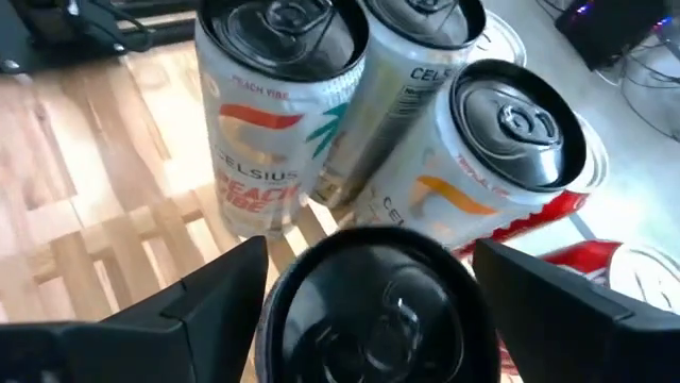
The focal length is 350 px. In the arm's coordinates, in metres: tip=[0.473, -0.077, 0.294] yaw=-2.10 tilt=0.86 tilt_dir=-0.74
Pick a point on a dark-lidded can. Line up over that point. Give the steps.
Dark-lidded can: at (374, 303)
Spot straight below the gripper: (379, 249)
Gap right in the picture ≈ -0.009 m
Gap up in the picture ≈ -0.020 m
Picture right, in the arm's axes = (cos(yaw), sin(yaw)) = (cos(-2.10), sin(-2.10)) = (-0.505, -0.863)
Picture up, in the arm's axes = (-sin(yaw), cos(yaw)) = (0.863, -0.505)
Move = gap right × picture right + gap up × picture up = -0.009 × (-0.505, -0.863) + (-0.020) × (0.863, -0.505) = (-0.013, 0.018) m
Goal = tip + move = (0.473, -0.077) + (-0.013, 0.018) = (0.460, -0.059) m
Length of the move = √((-0.013)² + 0.018²) = 0.022 m
Lined up to begin with (within 0.02 m)? 0.022 ≥ 0.02, so no
